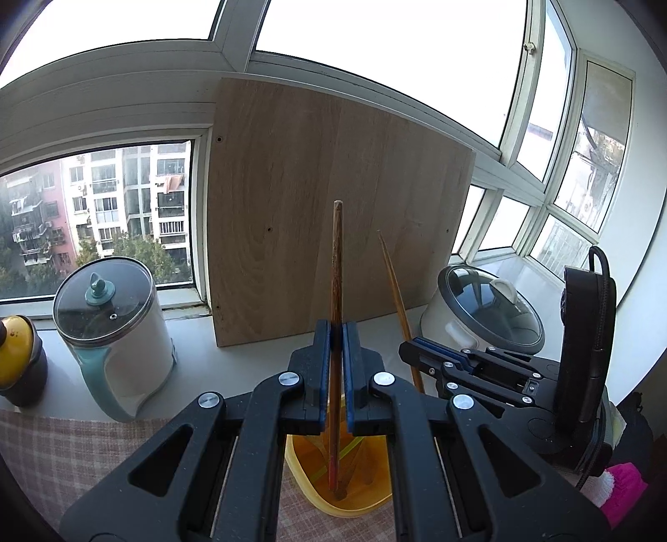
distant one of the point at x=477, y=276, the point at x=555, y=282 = point at x=555, y=282
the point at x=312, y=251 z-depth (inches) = 16
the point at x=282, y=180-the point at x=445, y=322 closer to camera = point at x=282, y=180
